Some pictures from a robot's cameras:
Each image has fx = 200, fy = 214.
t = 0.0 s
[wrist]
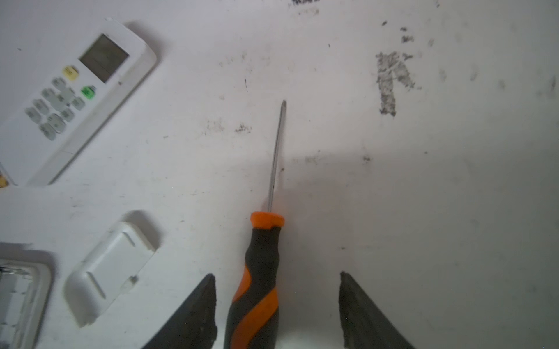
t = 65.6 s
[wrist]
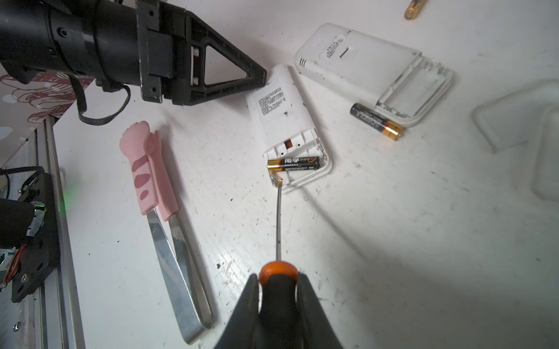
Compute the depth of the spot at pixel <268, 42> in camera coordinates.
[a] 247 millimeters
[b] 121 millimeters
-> [a]
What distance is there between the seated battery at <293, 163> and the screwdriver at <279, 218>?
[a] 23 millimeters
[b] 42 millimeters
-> [b]
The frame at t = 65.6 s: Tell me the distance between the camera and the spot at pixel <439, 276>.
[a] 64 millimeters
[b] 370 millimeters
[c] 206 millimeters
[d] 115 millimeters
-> [d]
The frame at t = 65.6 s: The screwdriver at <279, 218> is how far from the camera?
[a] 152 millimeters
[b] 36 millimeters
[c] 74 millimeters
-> [a]
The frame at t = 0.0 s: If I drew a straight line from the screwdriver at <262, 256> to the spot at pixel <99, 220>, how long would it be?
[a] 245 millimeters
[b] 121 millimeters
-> [b]
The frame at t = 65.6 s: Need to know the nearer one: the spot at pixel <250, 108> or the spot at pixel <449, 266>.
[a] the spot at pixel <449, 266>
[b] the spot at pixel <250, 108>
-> [a]
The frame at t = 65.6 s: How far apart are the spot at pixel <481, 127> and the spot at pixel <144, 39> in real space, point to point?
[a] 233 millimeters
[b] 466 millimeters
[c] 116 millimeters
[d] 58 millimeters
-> [a]
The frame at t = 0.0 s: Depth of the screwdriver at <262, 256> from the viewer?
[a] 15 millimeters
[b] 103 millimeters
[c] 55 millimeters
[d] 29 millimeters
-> [b]
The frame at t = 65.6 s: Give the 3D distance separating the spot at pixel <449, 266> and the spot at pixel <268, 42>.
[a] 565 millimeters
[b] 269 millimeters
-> [b]
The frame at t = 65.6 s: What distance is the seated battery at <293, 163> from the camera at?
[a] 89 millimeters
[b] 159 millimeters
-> [b]
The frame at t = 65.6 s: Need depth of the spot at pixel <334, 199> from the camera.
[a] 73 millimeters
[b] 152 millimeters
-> [b]
